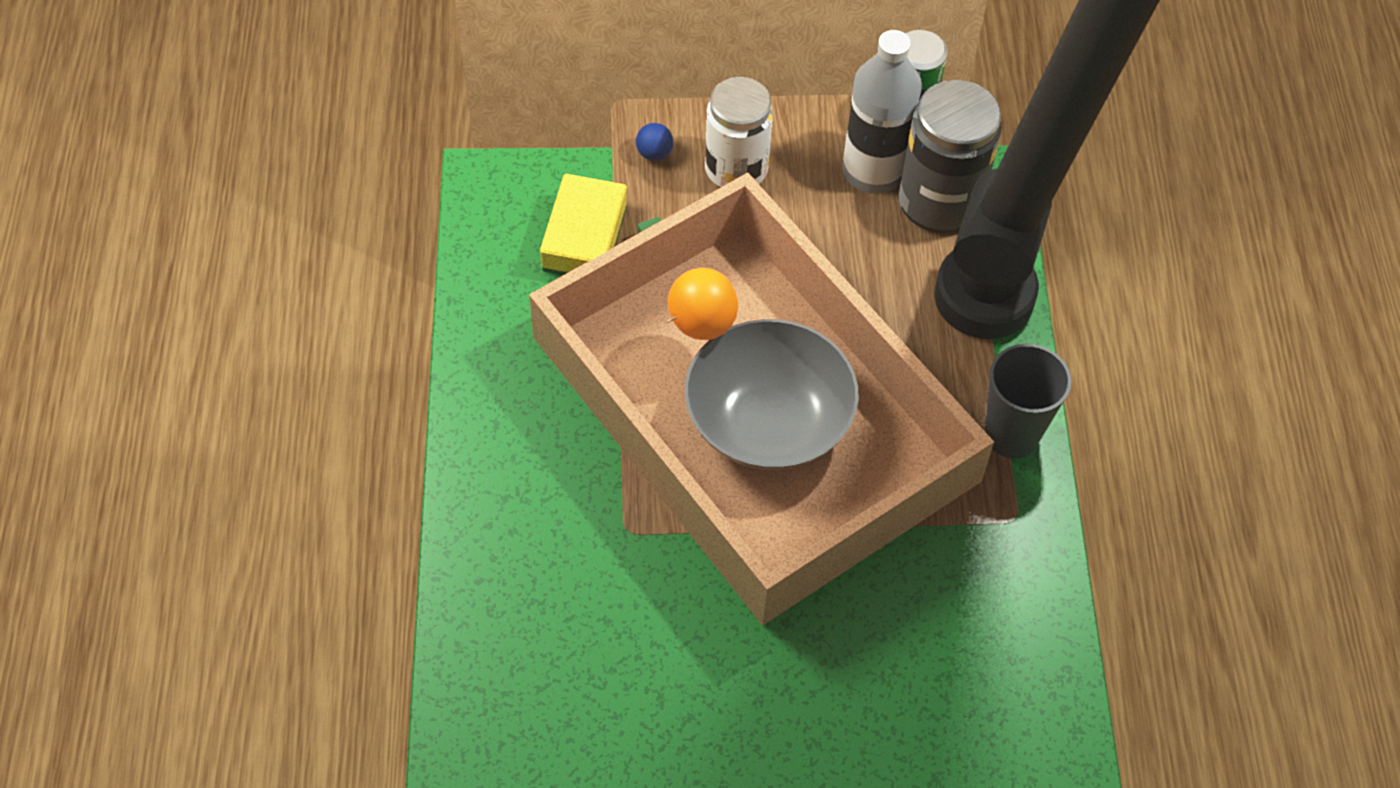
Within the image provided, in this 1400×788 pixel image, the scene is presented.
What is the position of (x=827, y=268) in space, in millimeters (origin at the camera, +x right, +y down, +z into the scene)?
(124, -122, 1812)

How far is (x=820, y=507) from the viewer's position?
1756mm

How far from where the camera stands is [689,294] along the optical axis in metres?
1.75

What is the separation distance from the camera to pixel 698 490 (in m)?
1.68

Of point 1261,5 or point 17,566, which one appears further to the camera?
point 1261,5

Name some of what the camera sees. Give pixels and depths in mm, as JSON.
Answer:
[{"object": "cup", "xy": [1026, 388], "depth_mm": 1783}]

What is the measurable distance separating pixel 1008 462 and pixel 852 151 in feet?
1.21

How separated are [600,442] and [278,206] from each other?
1.29 m

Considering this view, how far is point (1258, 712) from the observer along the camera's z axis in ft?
8.21

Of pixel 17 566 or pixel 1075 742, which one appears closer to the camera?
pixel 1075 742

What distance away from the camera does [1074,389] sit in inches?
108.88

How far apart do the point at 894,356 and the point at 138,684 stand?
1.25 meters

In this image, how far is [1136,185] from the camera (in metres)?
2.97

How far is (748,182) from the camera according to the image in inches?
73.45

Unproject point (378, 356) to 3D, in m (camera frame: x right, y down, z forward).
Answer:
(-0.476, -0.055, 2.768)

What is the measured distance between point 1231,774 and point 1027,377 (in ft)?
3.09

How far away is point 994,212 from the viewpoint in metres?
1.73

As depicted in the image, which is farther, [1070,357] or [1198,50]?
[1198,50]
